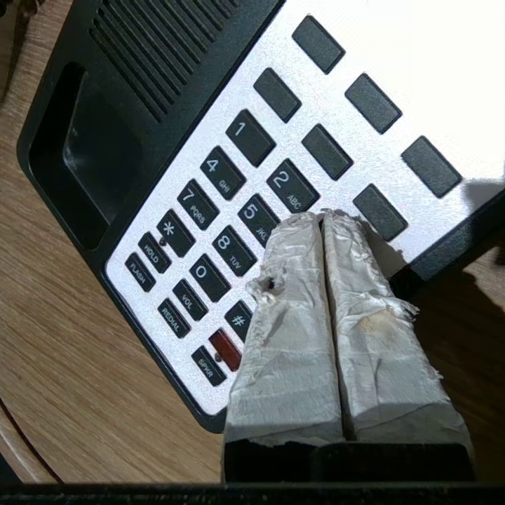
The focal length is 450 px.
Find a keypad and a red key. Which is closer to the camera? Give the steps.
Keypad: pixel (289, 184), depth: about 12.6 cm
Red key: pixel (220, 342), depth: about 15.2 cm
Depths: 12.6 < 15.2
Answer: keypad
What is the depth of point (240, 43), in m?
0.123
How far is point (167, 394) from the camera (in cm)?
20.9
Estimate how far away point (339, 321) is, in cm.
8.9
